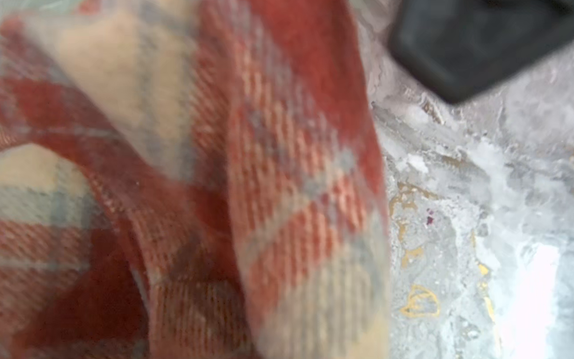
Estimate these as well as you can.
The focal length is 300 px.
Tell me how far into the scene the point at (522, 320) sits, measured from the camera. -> It's 11.8 centimetres away.
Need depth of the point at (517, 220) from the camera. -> Roughly 12.8 centimetres from the viewpoint.
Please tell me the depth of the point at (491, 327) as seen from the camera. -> Estimated at 12.0 centimetres.
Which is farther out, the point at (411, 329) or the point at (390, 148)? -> The point at (390, 148), by depth.
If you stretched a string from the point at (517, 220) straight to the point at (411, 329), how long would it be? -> Around 6.7 centimetres, point to point.
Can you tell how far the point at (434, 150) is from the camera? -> 14.6 centimetres or so.
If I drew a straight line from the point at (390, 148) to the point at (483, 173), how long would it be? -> Approximately 4.6 centimetres.
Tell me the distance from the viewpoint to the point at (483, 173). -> Roughly 13.8 centimetres.
